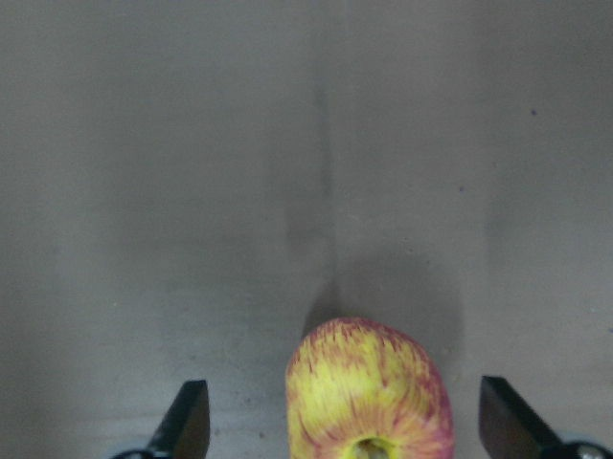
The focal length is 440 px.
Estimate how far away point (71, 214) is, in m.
0.21
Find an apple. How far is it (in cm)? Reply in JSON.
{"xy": [367, 394], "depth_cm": 15.0}
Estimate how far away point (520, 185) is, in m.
0.21
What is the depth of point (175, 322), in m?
0.21
